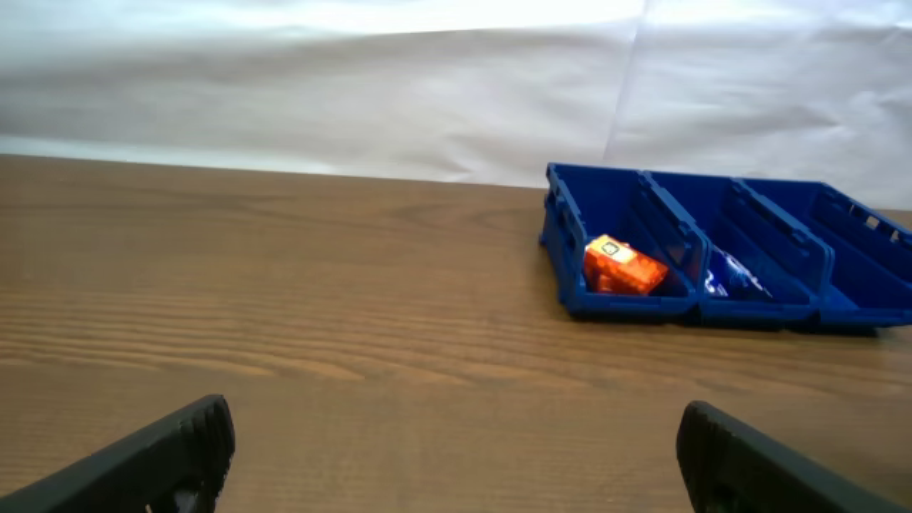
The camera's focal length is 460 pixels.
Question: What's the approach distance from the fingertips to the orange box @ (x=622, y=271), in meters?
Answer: 0.275 meters

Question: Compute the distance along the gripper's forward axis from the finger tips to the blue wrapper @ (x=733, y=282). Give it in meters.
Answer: 0.291 meters

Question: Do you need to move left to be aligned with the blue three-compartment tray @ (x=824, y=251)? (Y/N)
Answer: N

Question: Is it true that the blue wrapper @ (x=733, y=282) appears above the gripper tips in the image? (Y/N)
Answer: Y

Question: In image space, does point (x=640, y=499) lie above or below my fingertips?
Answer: below

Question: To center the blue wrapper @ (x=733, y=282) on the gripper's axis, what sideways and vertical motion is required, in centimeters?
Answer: 23.0 centimeters right / 12.3 centimeters down

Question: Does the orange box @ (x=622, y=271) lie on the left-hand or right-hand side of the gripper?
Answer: right

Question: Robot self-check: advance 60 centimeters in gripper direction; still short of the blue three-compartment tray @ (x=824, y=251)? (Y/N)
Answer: N

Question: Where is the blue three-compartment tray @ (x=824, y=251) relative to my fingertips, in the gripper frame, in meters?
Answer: 0.278 meters right / 0.081 meters down / 0.269 meters forward

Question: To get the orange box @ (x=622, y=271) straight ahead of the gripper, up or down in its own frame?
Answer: down

